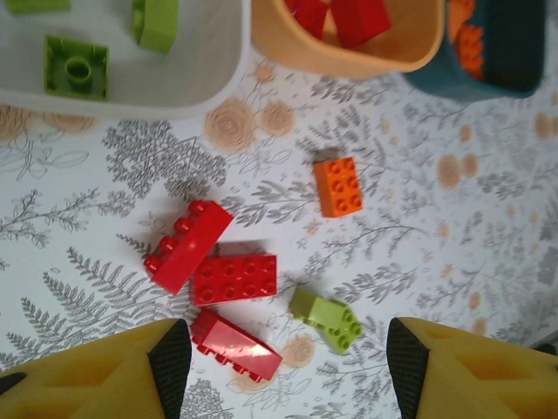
Is the gripper to the left of the green brick in the image? Answer yes or no.
Yes.
how far do the fingers have to go forward to get to the green brick
Report lengths in centimetres.
13.5 cm ahead.
